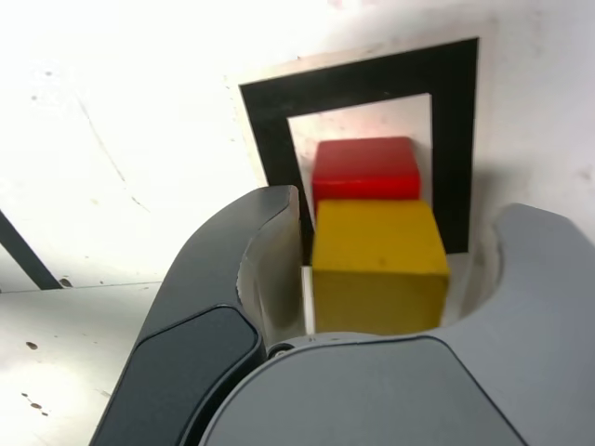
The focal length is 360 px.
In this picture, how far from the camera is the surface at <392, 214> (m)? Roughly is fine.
0.13

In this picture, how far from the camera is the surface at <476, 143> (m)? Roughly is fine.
0.16

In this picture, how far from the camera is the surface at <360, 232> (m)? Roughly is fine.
0.12

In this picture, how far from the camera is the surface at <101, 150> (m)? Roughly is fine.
0.19

